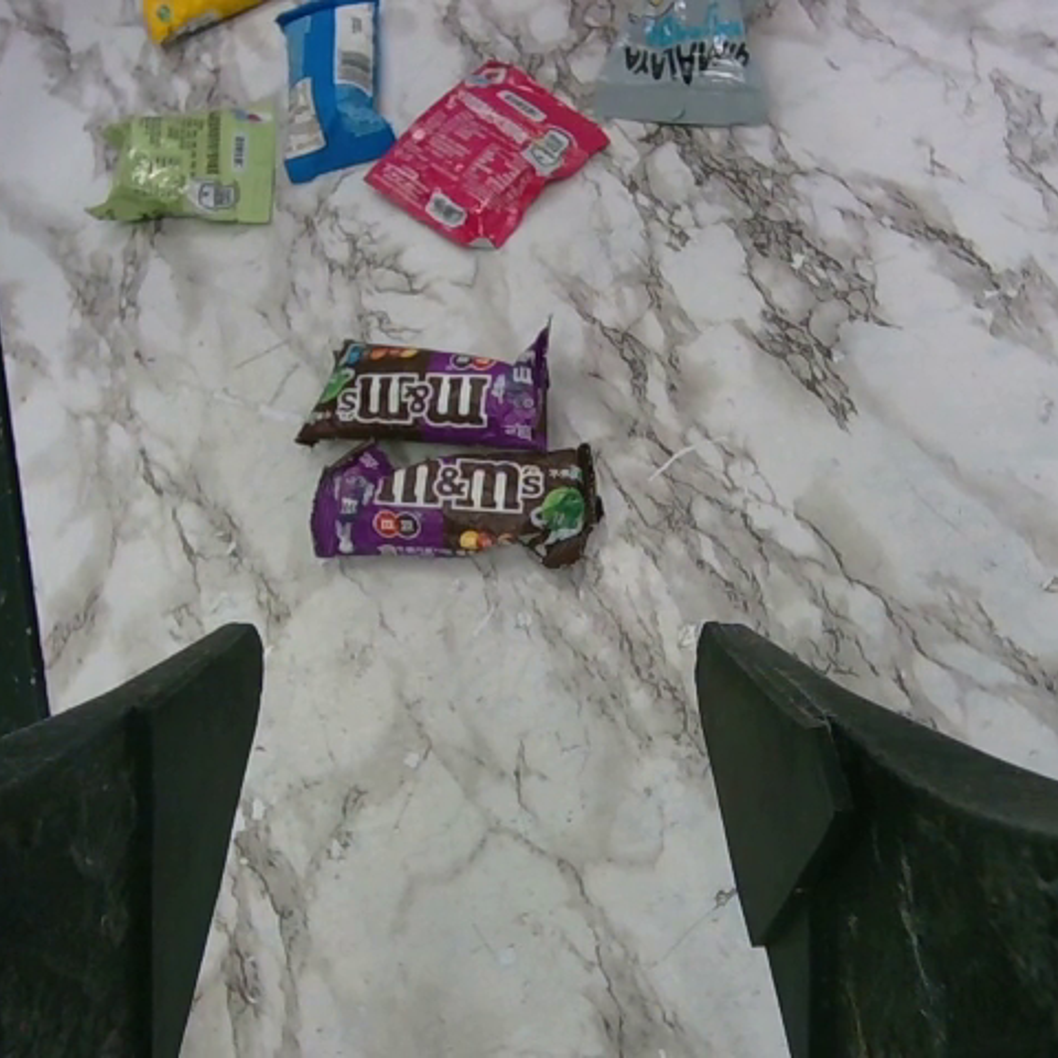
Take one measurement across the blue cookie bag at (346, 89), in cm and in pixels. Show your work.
Physical span: about 4.8 cm
Edges: (290, 92), (378, 88)
Span in the image = sqrt((378 - 290)^2 + (92 - 88)^2) = 88 px
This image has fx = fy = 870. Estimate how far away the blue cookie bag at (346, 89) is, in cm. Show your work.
Depth = focal length * physical span / span in the image = 870 * 4.8 / 88 = 47.5 cm
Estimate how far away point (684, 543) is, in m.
0.371
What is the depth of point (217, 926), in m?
0.343
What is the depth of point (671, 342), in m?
0.408
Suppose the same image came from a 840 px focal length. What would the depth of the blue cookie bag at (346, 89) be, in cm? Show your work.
Depth = focal length * physical span / span in the image = 840 * 4.8 / 88 = 45.8 cm
